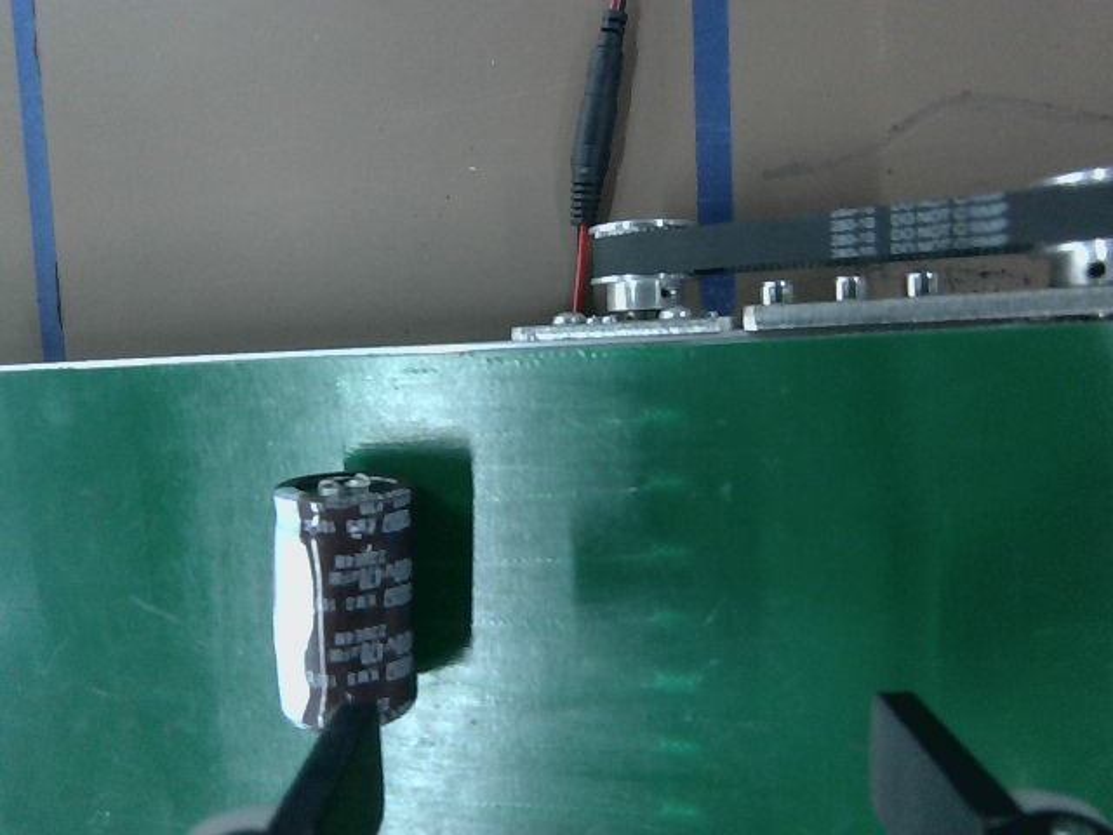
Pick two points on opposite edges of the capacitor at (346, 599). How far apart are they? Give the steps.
Actual span ≈ 3.1 cm
Edges: (276, 602), (412, 598)
Apparent span = √((412 − 276)² + (602 − 598)²) = 136 px
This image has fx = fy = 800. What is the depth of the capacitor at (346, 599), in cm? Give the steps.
Distance from the camera = focal length × actual span ÷ apparent span = 800 × 3.1 ÷ 136 = 18.2 cm
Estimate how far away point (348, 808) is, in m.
0.122
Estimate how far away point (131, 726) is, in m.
0.222
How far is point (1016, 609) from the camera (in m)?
0.160
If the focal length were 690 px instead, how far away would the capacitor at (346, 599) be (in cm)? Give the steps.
Distance from the camera = focal length × actual span ÷ apparent span = 690 × 3.1 ÷ 136 = 15.7 cm
